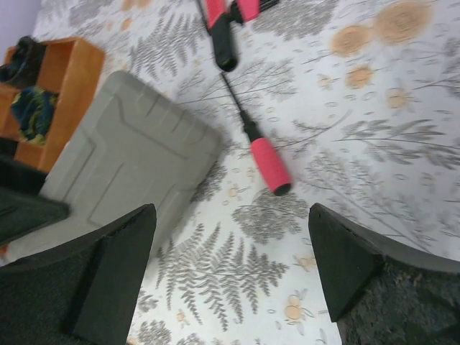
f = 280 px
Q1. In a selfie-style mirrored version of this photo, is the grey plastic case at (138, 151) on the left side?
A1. No

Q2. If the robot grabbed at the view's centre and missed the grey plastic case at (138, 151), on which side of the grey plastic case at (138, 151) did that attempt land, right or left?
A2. Right

